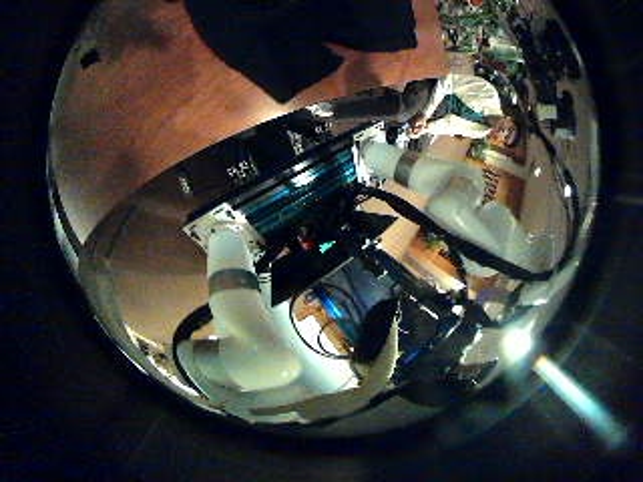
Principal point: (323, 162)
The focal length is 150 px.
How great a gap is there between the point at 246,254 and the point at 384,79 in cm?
50.3

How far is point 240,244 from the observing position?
264 millimetres

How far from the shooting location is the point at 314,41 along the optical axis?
221mm

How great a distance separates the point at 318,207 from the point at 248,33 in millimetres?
428

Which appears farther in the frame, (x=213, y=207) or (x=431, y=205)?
(x=213, y=207)

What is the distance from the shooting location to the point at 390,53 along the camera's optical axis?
0.316 metres

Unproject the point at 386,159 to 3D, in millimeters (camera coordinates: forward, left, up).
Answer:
(369, -160, 8)

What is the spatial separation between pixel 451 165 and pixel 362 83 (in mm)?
261

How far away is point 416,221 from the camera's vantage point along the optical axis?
0.707 feet

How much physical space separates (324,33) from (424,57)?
16.21 inches

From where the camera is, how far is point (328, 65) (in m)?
0.249

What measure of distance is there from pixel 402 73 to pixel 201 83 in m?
0.466

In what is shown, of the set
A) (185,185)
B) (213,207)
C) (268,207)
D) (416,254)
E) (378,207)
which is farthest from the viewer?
(416,254)

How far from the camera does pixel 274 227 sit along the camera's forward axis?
0.368 meters

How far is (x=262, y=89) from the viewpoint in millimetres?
211

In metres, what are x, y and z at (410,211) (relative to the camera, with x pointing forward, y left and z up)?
(0.226, -0.146, -0.082)

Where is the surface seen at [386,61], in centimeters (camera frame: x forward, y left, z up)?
(31.8, -15.8, 25.4)

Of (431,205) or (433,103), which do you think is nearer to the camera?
(431,205)

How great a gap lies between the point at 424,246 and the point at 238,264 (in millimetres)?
5031

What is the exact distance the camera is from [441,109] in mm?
865

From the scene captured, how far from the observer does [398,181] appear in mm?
345

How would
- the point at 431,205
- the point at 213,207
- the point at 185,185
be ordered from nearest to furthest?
the point at 431,205
the point at 213,207
the point at 185,185

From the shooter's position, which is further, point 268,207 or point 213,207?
point 268,207
